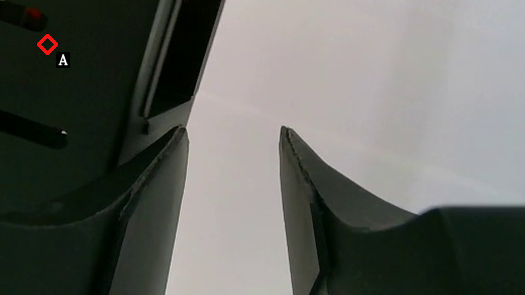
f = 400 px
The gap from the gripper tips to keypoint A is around seven centimetres.
